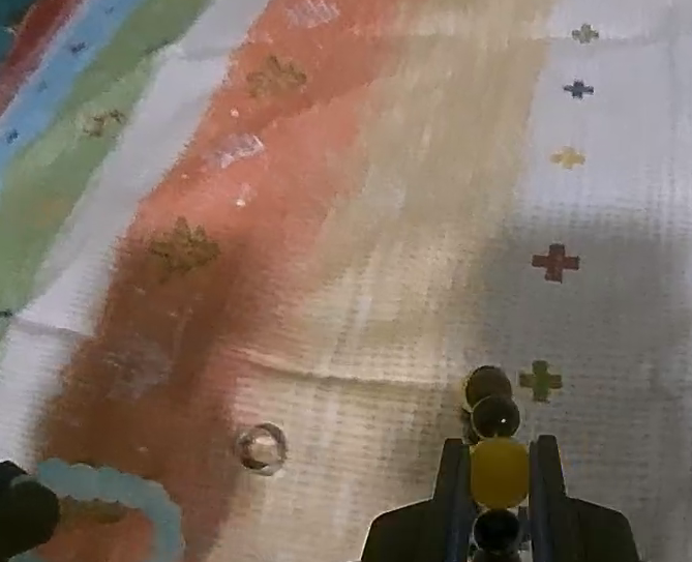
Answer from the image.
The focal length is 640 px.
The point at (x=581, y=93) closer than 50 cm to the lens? Yes
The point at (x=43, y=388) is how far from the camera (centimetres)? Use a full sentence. The point at (x=43, y=388) appears at a camera distance of 31 cm.
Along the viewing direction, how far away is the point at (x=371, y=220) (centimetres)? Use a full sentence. Relative to the camera, the point at (x=371, y=220) sits at a depth of 30 cm.
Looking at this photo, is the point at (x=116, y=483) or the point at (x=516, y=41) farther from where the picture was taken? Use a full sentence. When the point at (x=116, y=483) and the point at (x=516, y=41) are compared by camera distance, the farther is the point at (x=516, y=41).
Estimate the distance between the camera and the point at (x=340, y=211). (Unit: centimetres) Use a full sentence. In camera coordinates, the point at (x=340, y=211) has a depth of 31 cm.
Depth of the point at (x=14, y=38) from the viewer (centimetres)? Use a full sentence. The distance between the camera and the point at (x=14, y=38) comes out to 58 cm.
